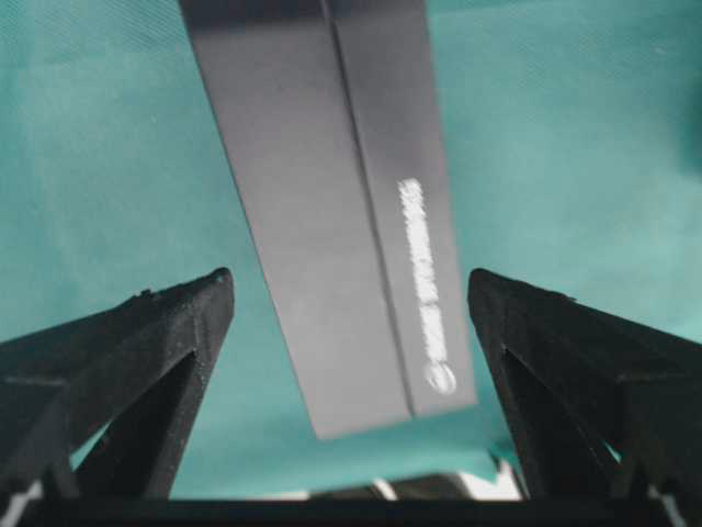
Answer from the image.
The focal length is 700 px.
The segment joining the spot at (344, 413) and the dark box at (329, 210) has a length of 7 centimeters.
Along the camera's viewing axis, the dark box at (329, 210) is 18 centimeters out.
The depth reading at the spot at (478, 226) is 30 centimeters.
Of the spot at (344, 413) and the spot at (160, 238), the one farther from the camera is the spot at (160, 238).
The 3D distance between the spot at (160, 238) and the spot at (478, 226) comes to 13 centimeters.
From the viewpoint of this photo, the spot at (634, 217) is 31 centimeters away.
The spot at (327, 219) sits 18 centimeters from the camera.
